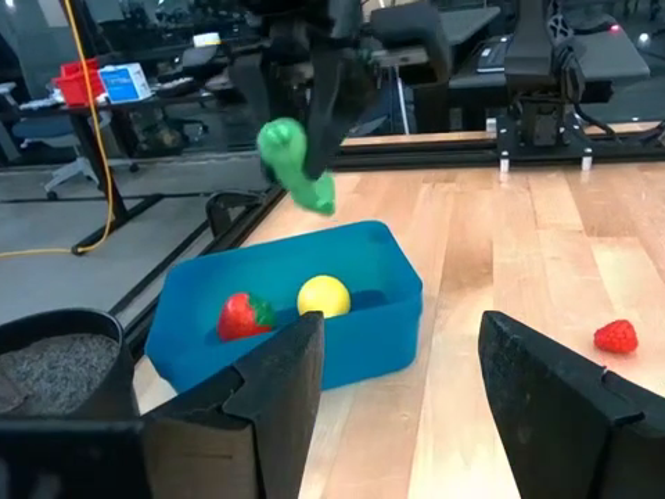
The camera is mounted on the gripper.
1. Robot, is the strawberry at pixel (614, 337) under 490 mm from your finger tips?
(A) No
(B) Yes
B
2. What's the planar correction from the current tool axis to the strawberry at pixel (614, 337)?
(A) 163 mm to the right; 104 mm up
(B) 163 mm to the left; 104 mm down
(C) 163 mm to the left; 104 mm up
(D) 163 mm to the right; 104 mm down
D
